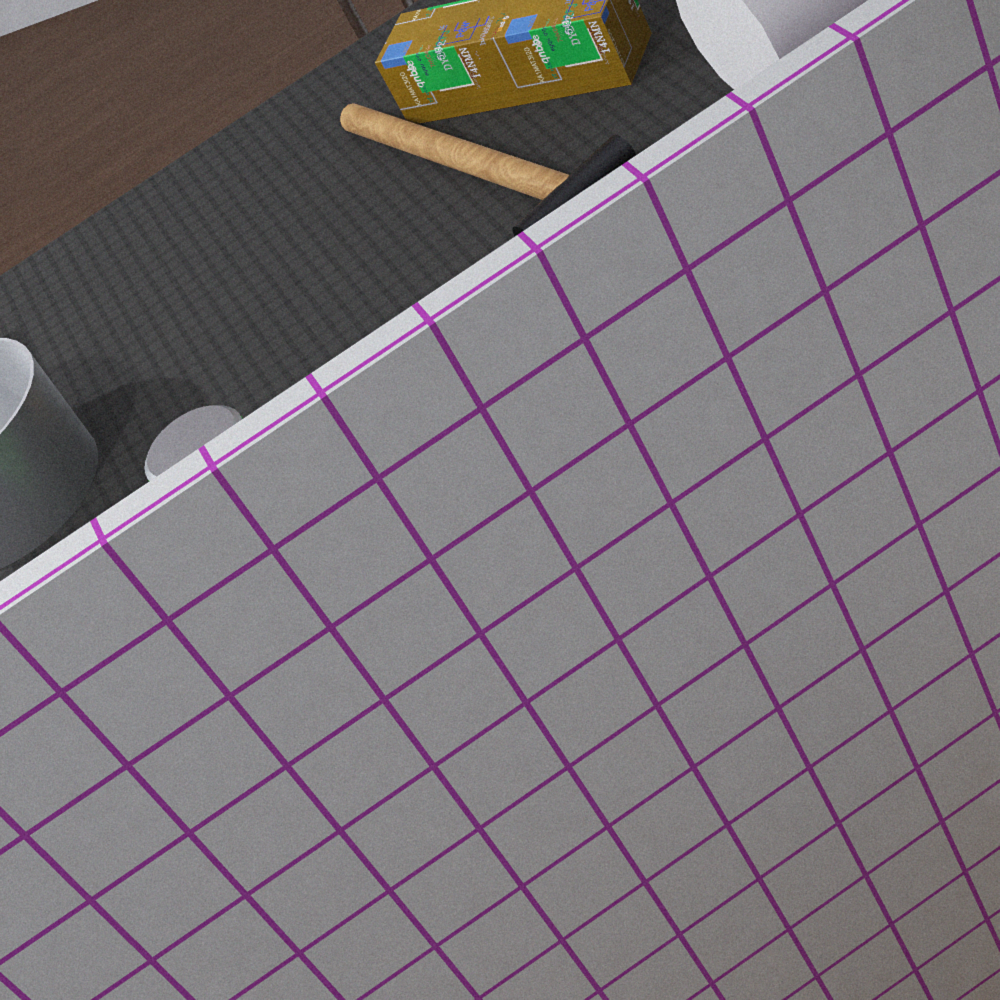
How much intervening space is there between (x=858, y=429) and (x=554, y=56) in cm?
72.8

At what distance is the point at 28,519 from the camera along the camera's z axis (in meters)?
1.446

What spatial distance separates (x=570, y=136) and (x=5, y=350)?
479mm

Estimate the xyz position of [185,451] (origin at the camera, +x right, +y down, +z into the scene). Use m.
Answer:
(-0.207, -0.032, 1.267)

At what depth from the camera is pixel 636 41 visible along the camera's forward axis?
1.571m

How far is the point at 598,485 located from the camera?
2.861 ft

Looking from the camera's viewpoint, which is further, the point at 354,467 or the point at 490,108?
the point at 490,108

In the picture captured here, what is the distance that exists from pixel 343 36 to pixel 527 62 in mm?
2277

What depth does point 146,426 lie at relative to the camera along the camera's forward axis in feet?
4.961

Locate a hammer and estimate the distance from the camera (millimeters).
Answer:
(490, 159), 1522 millimeters

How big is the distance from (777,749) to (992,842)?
0.199 m

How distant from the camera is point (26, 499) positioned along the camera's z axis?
4.722 feet

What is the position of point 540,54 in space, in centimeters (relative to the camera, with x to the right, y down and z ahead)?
(3.3, -36.1, 156.1)

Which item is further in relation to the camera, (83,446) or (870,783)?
(83,446)

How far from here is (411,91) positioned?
1.631m

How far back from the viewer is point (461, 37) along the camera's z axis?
1585 mm

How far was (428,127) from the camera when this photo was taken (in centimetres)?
164.7

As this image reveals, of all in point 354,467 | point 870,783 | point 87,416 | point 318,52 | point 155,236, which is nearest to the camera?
point 354,467
